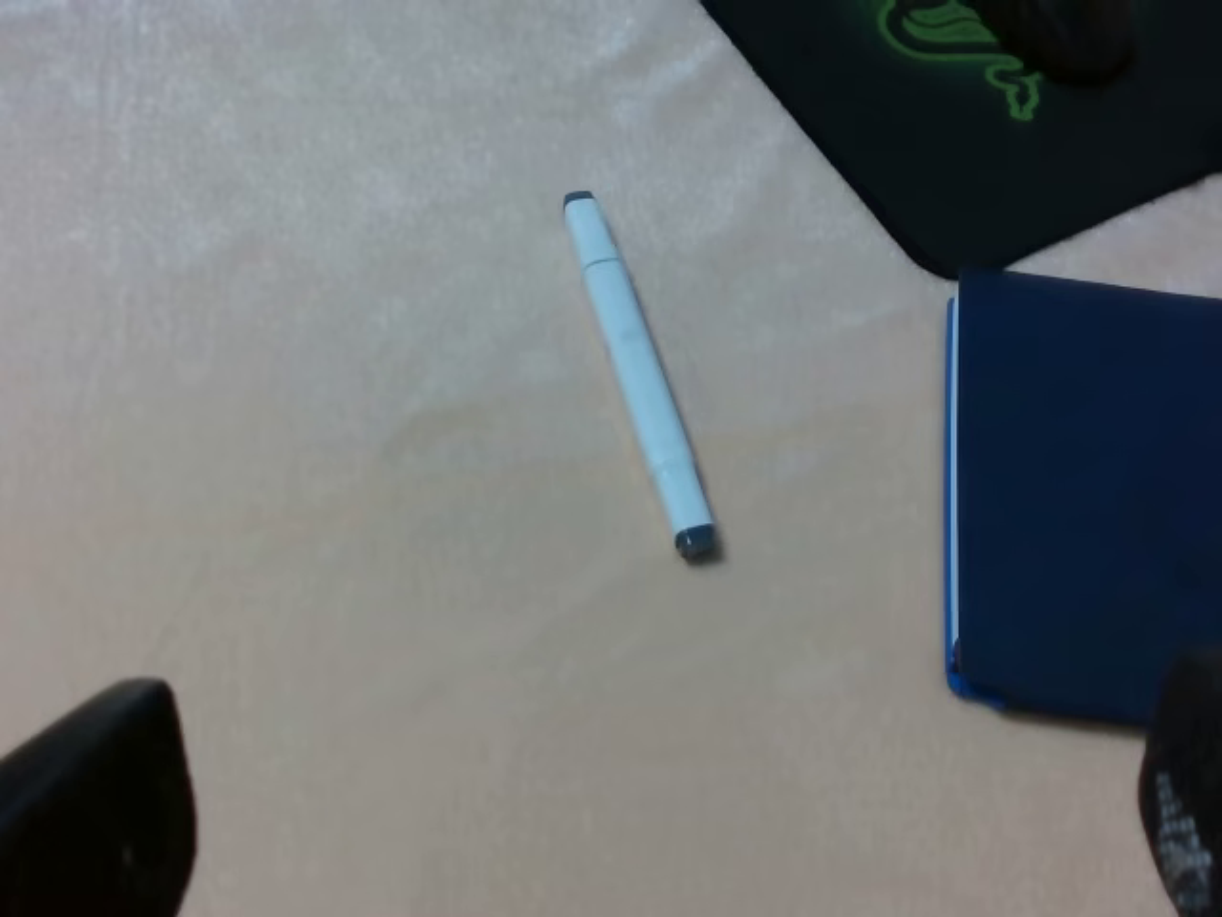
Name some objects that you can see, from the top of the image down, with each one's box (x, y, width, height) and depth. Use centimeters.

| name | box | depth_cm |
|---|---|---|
| black mouse pad | [703, 0, 519, 277] | 47.5 |
| white marker pen | [563, 191, 153, 371] | 38.8 |
| dark blue notebook | [945, 273, 277, 451] | 37.4 |

